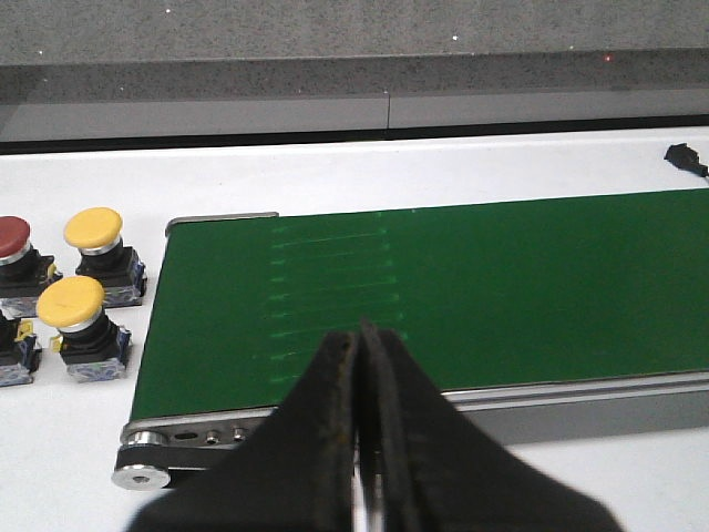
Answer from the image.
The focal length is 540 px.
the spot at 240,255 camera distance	14.4 in
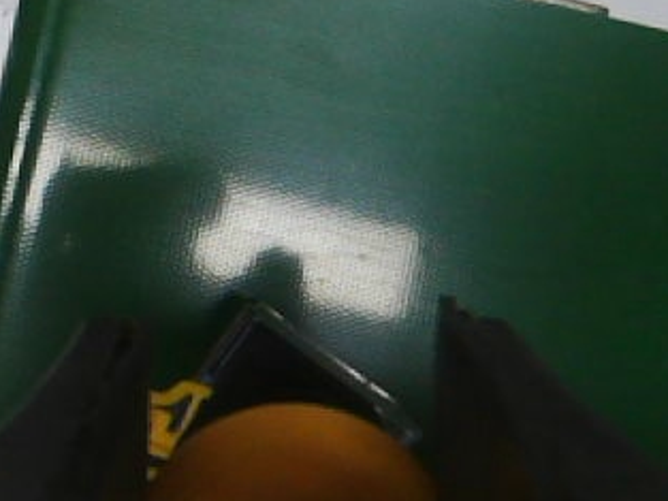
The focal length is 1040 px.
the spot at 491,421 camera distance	4.2 in
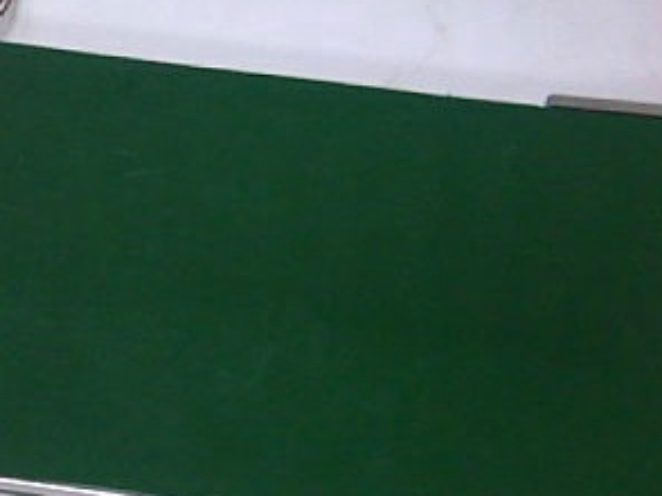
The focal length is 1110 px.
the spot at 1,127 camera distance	13.9 in
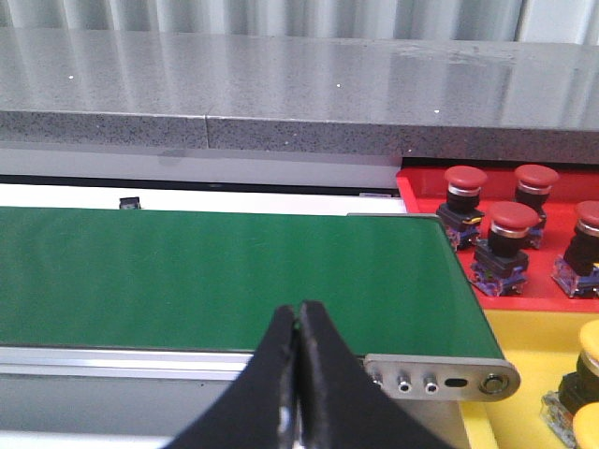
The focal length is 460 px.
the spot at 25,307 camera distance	10.8 in
